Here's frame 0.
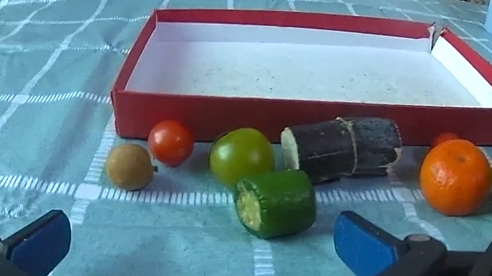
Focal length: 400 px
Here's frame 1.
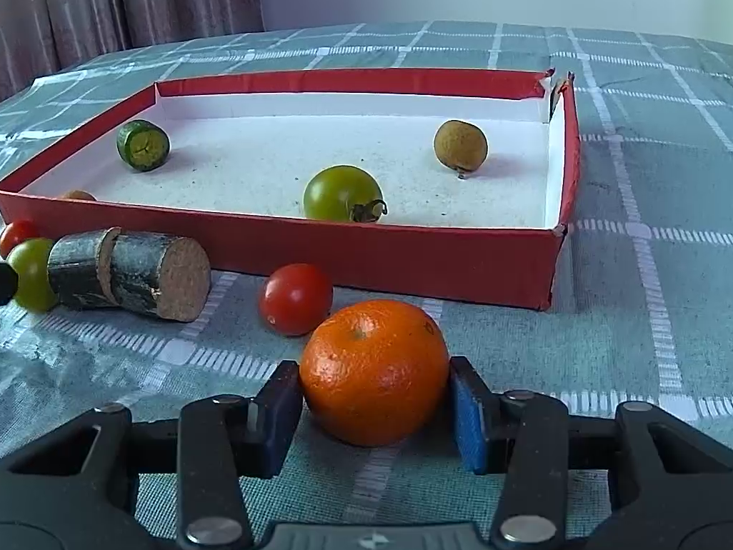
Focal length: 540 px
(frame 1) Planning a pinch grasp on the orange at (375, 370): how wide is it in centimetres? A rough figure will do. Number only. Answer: 4
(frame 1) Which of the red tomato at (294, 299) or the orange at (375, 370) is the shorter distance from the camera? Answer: orange
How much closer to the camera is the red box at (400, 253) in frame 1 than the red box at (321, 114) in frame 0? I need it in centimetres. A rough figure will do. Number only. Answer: 4
